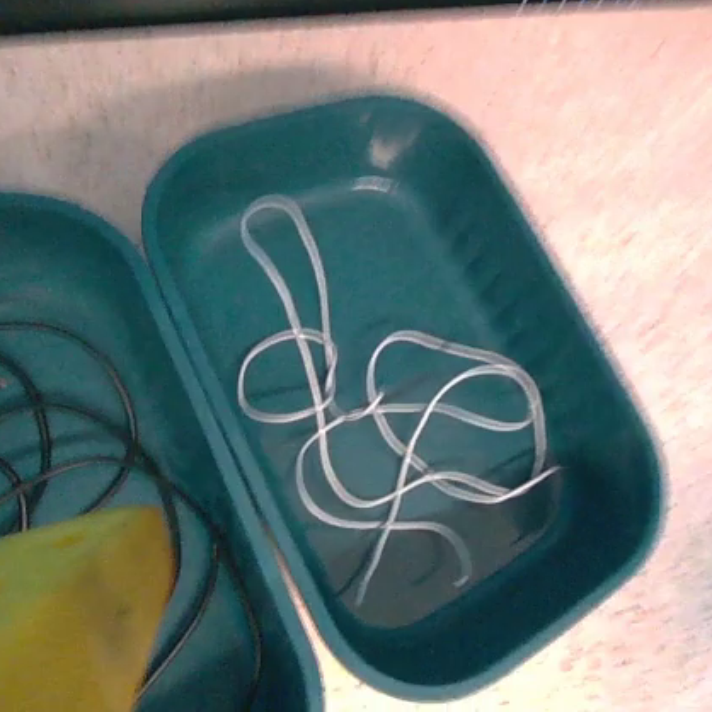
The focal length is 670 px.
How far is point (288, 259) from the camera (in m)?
0.34
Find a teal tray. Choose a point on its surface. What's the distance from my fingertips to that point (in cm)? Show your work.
Where the fingertips would meet: at (450, 545), depth ≈ 9.3 cm
Teal tray: at (431, 251), depth ≈ 36.4 cm
Forward = object depth − fingertip depth = 36.4 − 9.3 = 27.1 cm
Right of the fingertips ≈ -0.6 cm
Down from the fingertips ≈ -6.2 cm
Distance = √(forward² + right² + down²) = √(27.1² + (-0.6)² + (-6.2)²) = 27.8 cm
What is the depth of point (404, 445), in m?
0.32
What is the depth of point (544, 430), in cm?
34.1
